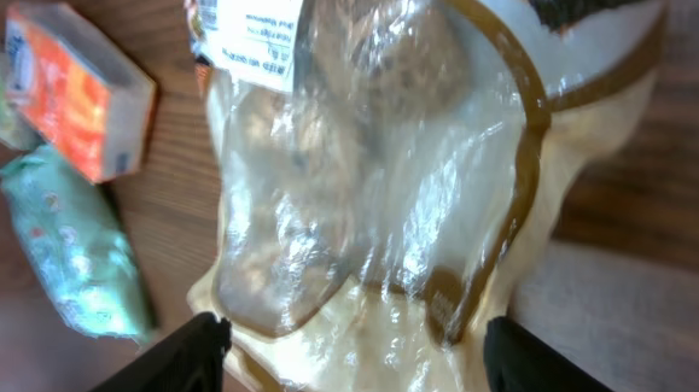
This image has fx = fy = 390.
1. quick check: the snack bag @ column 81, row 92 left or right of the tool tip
left
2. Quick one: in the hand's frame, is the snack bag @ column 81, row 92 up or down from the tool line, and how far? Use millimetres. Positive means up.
42
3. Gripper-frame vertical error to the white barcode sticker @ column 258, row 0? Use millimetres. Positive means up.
74
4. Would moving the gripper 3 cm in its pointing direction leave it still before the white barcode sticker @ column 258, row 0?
Yes
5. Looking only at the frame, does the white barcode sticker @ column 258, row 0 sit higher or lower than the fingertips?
Higher
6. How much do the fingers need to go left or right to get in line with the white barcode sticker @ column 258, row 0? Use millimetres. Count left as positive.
27
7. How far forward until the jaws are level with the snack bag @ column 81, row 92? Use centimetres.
9.0
